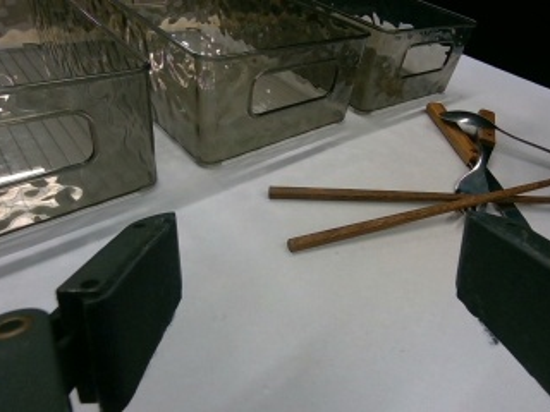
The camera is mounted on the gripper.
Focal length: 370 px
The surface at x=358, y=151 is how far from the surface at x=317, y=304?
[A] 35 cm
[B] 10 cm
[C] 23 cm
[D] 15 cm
D
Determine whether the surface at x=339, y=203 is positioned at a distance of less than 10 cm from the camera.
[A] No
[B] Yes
A
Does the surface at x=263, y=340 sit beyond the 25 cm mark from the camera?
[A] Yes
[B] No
B
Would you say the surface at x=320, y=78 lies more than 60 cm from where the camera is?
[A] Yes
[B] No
B
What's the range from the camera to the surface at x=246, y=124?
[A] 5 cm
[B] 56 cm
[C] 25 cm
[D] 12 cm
C
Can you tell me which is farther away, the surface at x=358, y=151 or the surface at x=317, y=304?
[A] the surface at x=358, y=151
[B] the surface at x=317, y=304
A
